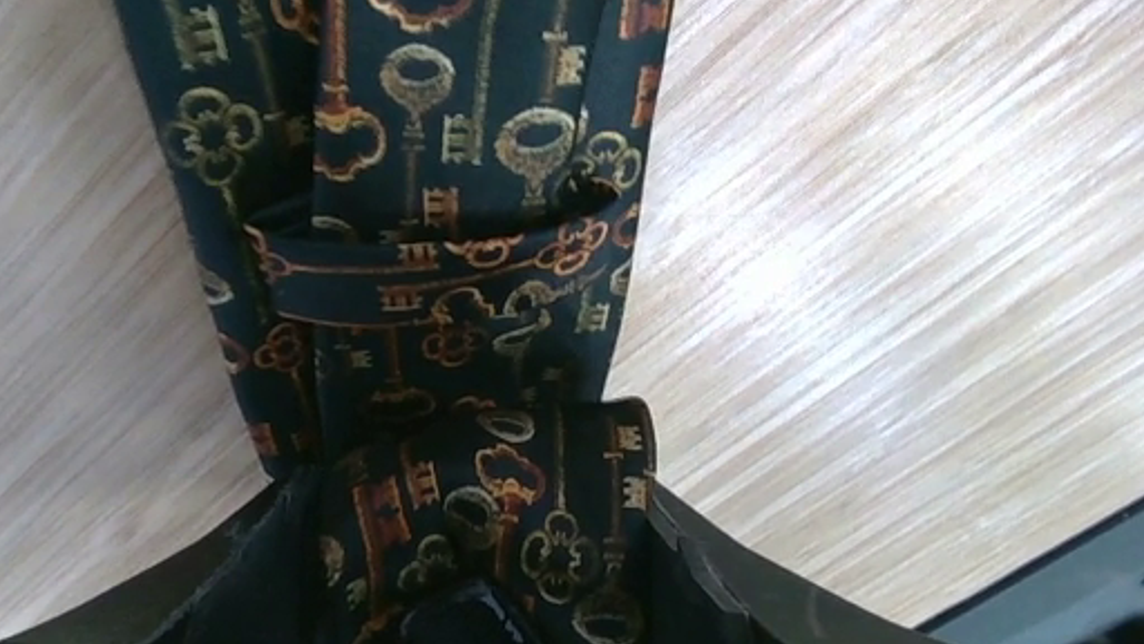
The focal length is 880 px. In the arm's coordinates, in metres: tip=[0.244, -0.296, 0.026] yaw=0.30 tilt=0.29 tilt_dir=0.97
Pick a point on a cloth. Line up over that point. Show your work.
Cloth: at (394, 41)
Going straight down, the gripper lands at: (469, 483)
Gap right in the image ≈ -0.008 m
Gap up in the image ≈ 0.075 m
Image right, in the arm's axes = (cos(yaw), sin(yaw)) = (cos(0.30), sin(0.30)) = (0.955, 0.296)
Image up, in the arm's axes = (-sin(yaw), cos(yaw)) = (-0.296, 0.955)
Move = gap right * image right + gap up * image up = -0.008 * (0.955, 0.296) + 0.075 * (-0.296, 0.955) = (-0.030, 0.069) m
Goal = tip + move = (0.244, -0.296) + (-0.030, 0.069) = (0.214, -0.227) m
Length of the move = sqrt((-0.030)^2 + 0.069^2) = 0.075 m
Lined up already (within 0.02 m)? 0.075 >= 0.02, so no
